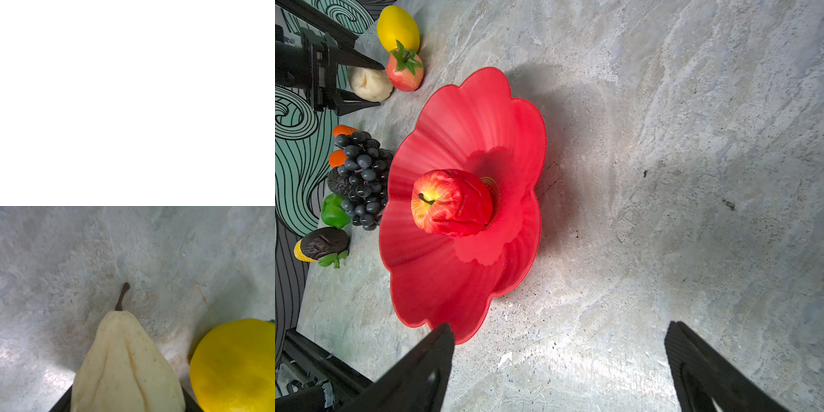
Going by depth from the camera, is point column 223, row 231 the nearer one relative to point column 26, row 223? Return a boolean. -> False
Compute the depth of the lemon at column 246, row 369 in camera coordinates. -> Approximately 94 millimetres.
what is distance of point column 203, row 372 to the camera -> Approximately 110 millimetres.
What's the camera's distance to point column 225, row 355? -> Approximately 103 millimetres.
